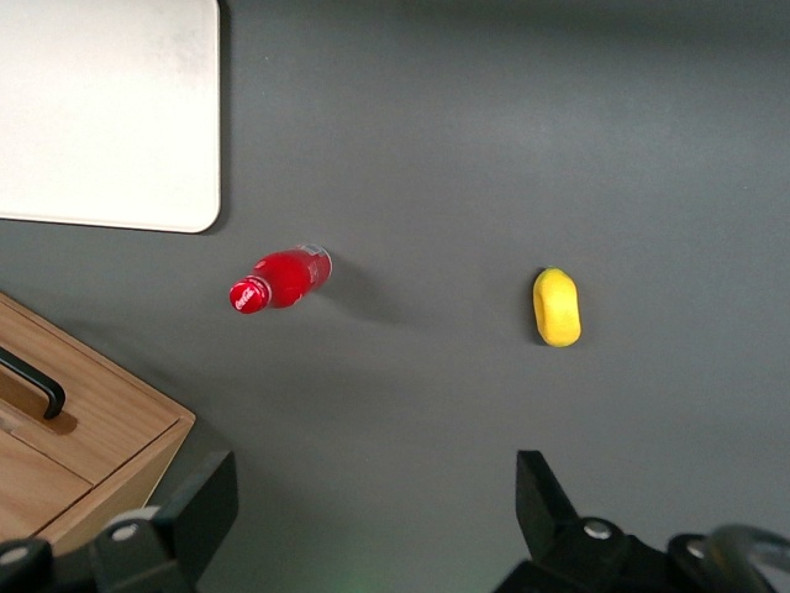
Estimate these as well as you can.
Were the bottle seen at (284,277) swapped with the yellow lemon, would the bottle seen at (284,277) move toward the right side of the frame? yes
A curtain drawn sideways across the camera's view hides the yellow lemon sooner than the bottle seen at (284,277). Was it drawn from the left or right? right
